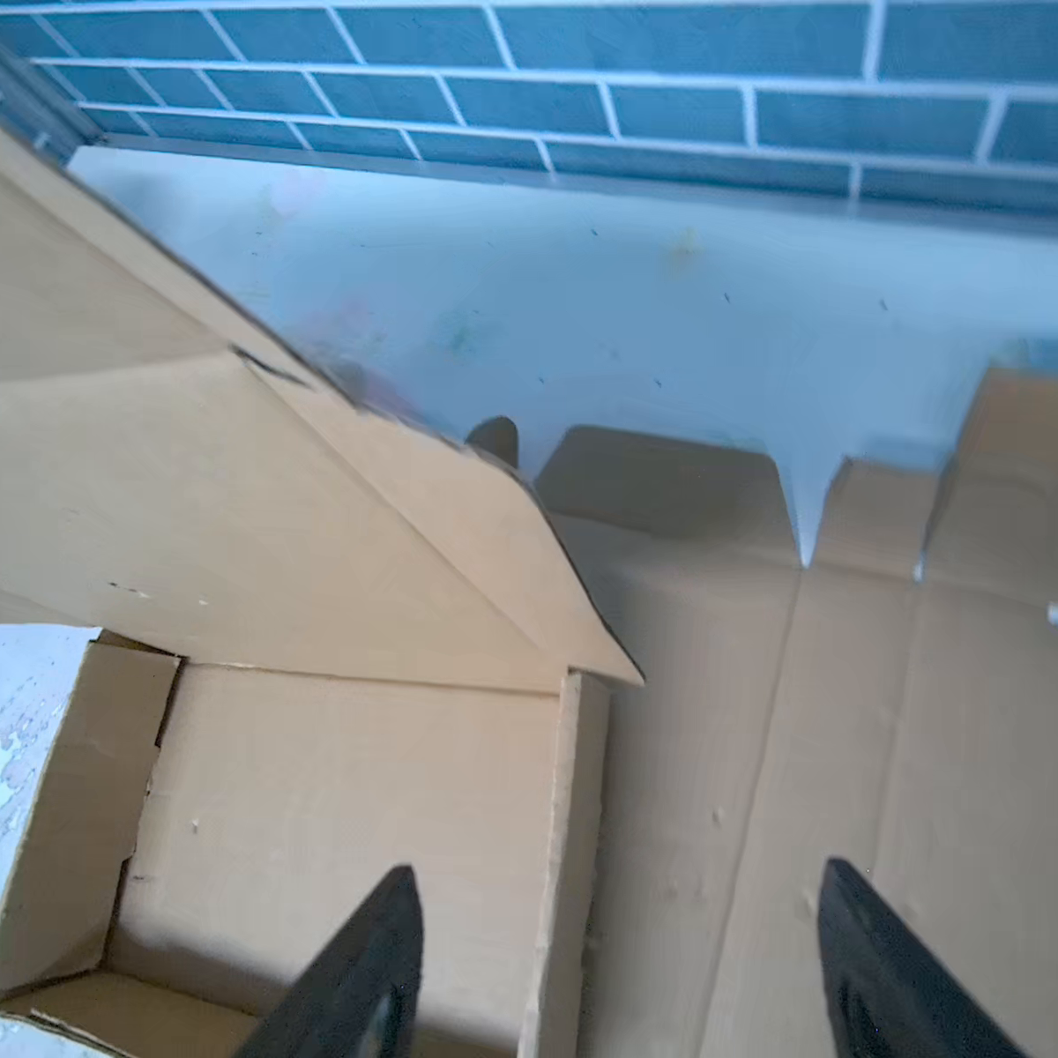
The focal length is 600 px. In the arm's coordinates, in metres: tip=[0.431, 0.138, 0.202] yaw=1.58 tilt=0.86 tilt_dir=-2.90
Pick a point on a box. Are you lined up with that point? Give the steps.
Box: pixel (39, 438)
Where the gripper would land, going straight down: (711, 830)
Offset right in the image ≈ -0.139 m
Offset up in the image ≈ 0.091 m
Image right, in the arm's axes = (cos(yaw), sin(yaw)) = (cos(1.58), sin(1.58)) = (-0.009, 1.000)
Image up, in the arm's axes = (-sin(yaw), cos(yaw)) = (-1.000, -0.009)
Move = offset right * image right + offset up * image up = -0.139 * (-0.009, 1.000) + 0.091 * (-1.000, -0.009) = (-0.090, -0.140) m
New position = tip + move = (0.431, 0.138) + (-0.090, -0.140) = (0.341, -0.002) m
Length of the move = sqrt((-0.090)^2 + (-0.140)^2) = 0.166 m
Lined up (within 0.02 m)? 0.166 >= 0.02, so no
